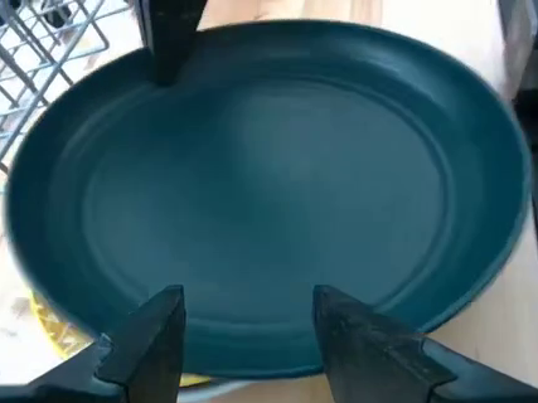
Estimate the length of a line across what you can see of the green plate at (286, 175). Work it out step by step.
Actual span ~ 19.8 cm
Opposite edges: (6, 200), (528, 200)
Span in the image = 528 - 6 = 522 px
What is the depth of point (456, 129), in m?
0.17
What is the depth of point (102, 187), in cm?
20.7
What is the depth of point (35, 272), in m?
0.16
